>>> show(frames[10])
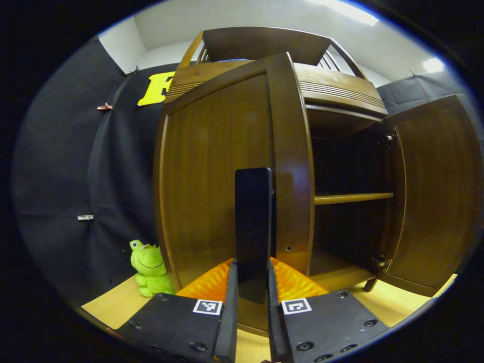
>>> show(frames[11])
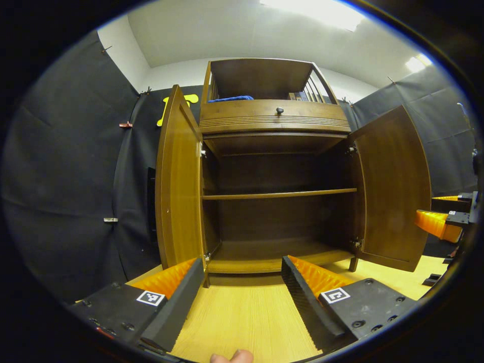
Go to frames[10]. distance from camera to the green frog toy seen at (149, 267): 35 cm
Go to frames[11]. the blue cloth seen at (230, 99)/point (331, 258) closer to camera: point (331, 258)
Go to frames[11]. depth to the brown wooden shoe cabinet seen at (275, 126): 53 cm
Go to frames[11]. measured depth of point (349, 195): 53 cm
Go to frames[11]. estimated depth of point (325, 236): 75 cm
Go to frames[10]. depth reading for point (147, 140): 73 cm
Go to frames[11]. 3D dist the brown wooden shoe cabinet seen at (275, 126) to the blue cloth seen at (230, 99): 25 cm
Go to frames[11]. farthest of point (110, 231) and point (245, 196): point (110, 231)
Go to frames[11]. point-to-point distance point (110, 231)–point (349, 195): 128 cm
